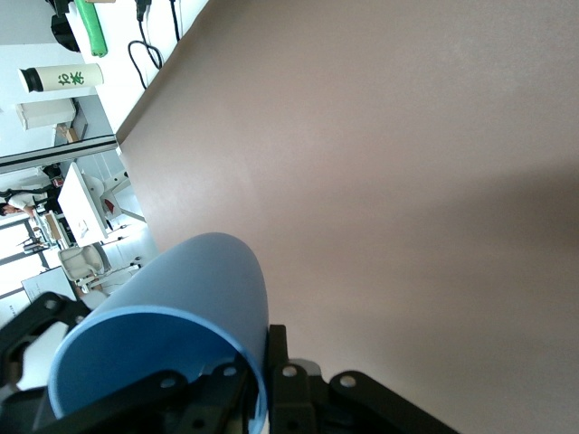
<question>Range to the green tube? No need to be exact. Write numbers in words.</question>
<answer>Thirty-nine inches</answer>
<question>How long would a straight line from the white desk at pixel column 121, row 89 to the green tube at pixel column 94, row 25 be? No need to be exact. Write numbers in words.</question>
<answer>Seven inches</answer>
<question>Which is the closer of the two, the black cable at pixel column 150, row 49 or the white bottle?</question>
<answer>The black cable</answer>
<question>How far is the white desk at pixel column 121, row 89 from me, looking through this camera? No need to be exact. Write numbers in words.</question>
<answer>Forty-one inches</answer>
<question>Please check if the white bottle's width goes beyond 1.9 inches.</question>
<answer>Yep</answer>
